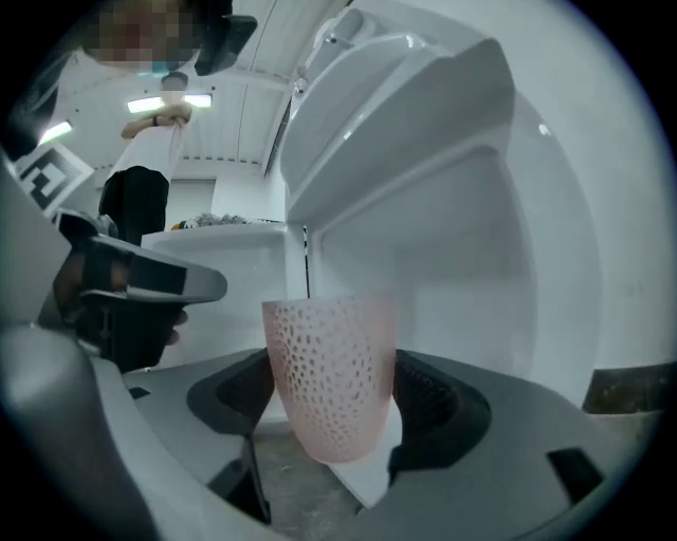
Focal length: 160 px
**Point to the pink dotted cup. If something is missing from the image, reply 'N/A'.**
(329,369)

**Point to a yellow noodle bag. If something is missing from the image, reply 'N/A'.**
N/A

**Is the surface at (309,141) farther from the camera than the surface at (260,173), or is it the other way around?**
The surface at (260,173)

